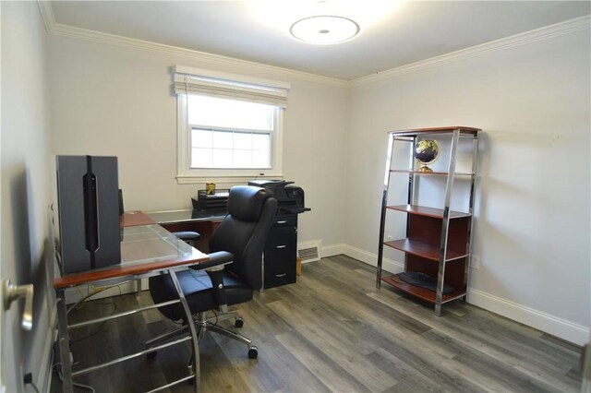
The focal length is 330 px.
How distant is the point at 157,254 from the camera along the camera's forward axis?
69.2 inches

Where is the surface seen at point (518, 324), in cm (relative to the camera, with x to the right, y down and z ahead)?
(183, 105, 275)

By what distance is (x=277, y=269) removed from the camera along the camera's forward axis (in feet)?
11.2

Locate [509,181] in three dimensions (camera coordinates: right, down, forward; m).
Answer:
(1.80, -0.13, 2.82)

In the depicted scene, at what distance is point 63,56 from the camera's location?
2773 mm

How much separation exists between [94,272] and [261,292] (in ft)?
6.55

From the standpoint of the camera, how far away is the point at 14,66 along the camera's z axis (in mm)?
1485

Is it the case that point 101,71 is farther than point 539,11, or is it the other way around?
point 101,71

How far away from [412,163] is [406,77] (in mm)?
951

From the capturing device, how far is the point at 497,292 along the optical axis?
293 centimetres

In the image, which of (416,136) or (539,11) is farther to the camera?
(416,136)

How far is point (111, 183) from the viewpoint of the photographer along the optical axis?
153 centimetres

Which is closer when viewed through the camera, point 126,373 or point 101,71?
point 126,373

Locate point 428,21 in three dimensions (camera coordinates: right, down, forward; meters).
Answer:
(0.98, -1.29, 2.48)

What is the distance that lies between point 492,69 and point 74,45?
3.57 meters

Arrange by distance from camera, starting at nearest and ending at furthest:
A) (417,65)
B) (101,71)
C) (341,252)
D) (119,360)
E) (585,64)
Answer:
1. (119,360)
2. (585,64)
3. (101,71)
4. (417,65)
5. (341,252)

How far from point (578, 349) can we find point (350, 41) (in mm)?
2960

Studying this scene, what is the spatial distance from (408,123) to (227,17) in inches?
85.7

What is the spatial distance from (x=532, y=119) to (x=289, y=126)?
239cm

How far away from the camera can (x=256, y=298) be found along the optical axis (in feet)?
10.3

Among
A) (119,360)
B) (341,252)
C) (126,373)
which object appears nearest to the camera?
(119,360)

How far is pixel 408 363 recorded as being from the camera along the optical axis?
2189 millimetres

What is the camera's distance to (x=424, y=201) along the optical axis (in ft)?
11.6
